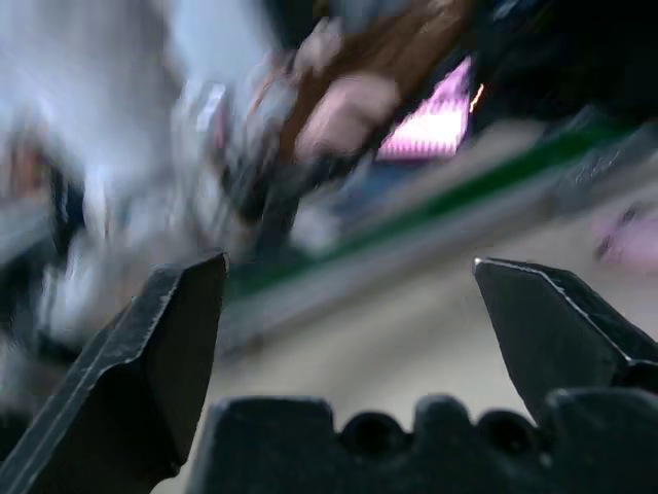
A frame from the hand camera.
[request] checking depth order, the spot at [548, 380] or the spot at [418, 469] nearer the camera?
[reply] Should be the spot at [418, 469].
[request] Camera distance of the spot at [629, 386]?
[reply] About 6.1 centimetres.
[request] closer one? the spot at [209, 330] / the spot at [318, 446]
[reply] The spot at [318, 446] is nearer.
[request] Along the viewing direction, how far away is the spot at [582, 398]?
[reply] Around 5.3 centimetres.
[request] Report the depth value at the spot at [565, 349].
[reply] Approximately 7.1 centimetres.
